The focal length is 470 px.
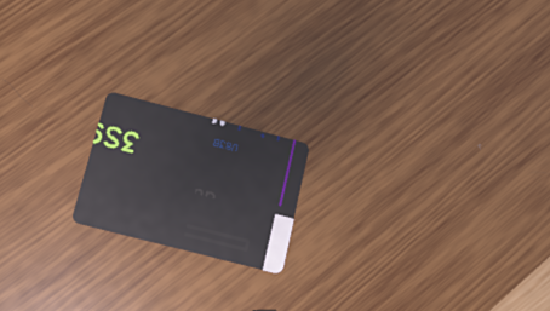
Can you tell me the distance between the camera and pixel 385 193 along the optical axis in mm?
206

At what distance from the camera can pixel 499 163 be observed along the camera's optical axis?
220mm

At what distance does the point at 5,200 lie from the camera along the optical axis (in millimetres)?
166

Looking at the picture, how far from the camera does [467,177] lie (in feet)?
0.71

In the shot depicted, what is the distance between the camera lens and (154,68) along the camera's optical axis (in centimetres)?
18.4

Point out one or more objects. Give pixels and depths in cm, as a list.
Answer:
- card (192, 183): 18.5 cm

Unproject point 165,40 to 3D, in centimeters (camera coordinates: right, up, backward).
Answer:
(-4.6, 4.8, -18.6)

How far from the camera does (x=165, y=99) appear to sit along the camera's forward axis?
185mm

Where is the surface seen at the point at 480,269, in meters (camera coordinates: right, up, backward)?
(0.082, -0.046, -0.214)

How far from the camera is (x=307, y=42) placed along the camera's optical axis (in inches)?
7.93

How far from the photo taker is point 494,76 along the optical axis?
0.22 metres
